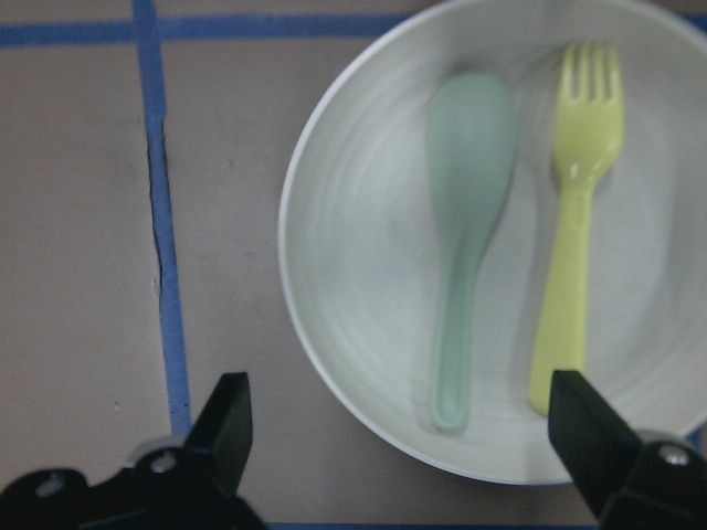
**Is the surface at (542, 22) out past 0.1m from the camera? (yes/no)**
yes

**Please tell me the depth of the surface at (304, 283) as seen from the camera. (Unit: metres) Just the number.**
0.200

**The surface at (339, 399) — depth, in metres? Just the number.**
0.211

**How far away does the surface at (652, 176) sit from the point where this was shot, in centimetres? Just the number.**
20.0

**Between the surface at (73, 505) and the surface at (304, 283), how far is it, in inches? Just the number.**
4.6

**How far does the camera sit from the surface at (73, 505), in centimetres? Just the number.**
9.2

